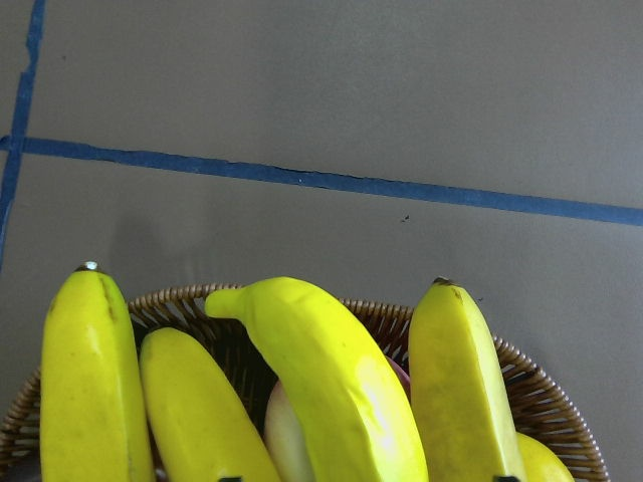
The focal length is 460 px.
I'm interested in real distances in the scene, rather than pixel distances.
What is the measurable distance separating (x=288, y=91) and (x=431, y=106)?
88 mm

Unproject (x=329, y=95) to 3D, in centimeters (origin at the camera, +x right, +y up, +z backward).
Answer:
(0.4, 8.8, -28.5)

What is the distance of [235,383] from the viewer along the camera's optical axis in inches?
10.55

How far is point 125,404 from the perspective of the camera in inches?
7.55

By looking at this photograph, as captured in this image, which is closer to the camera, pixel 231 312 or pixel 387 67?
pixel 231 312

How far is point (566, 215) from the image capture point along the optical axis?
279 mm

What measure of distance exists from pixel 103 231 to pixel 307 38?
17.2 cm

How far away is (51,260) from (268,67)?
6.95 inches

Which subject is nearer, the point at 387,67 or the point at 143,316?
the point at 143,316

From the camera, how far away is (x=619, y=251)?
0.909 feet

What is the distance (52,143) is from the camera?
0.935 feet

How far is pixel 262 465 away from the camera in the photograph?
0.642 feet

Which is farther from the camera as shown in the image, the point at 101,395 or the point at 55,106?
the point at 55,106

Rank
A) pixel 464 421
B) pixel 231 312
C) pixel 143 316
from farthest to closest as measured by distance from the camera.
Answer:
pixel 143 316
pixel 231 312
pixel 464 421

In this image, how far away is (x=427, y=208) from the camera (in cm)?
28.0

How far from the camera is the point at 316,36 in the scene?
28.7 centimetres

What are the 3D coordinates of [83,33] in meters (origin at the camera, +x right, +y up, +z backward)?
(-0.149, 0.129, -0.289)

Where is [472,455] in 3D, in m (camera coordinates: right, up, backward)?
(0.056, -0.081, -0.174)

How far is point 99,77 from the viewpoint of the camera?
0.942ft

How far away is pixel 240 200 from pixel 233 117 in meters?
0.051

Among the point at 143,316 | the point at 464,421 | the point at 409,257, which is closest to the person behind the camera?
the point at 464,421

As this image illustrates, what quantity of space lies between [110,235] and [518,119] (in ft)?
0.845

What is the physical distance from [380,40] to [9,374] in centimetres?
30.2
